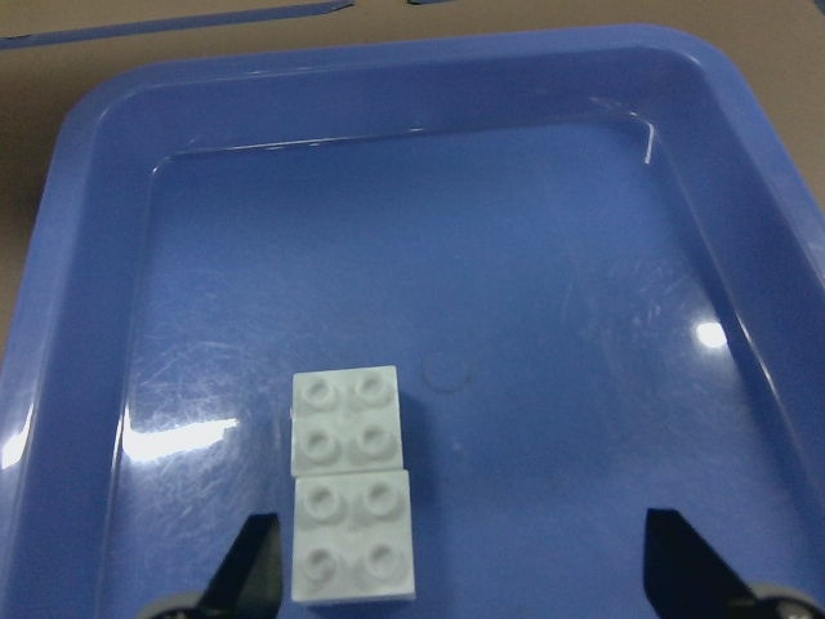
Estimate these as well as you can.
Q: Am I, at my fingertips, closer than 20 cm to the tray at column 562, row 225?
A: Yes.
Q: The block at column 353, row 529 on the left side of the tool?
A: Yes.
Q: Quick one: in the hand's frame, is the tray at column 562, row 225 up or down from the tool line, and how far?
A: Up 8.2 cm.
